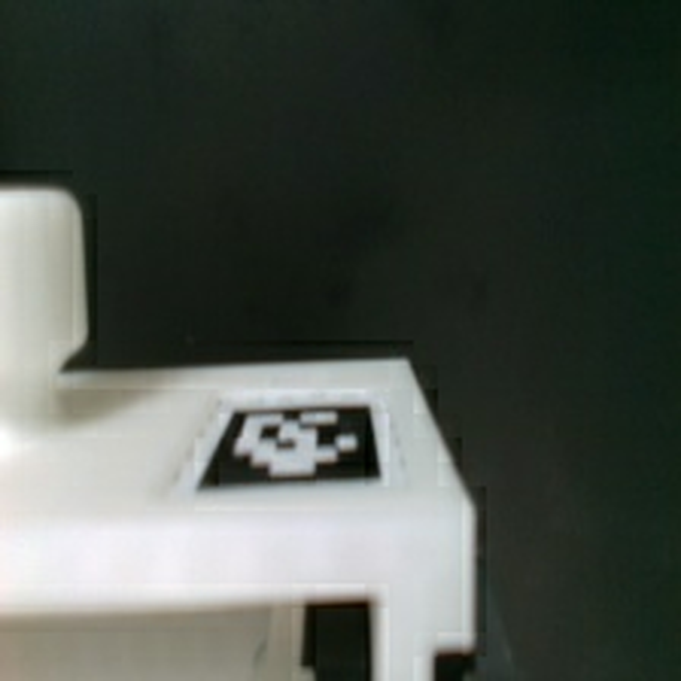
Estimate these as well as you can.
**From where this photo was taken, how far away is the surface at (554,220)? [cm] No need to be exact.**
The depth is 12cm.

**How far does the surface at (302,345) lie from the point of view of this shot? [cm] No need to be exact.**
It's roughly 13cm from the lens.

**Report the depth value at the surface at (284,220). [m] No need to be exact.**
I'd estimate 0.12m.

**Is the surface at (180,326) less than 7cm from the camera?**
no

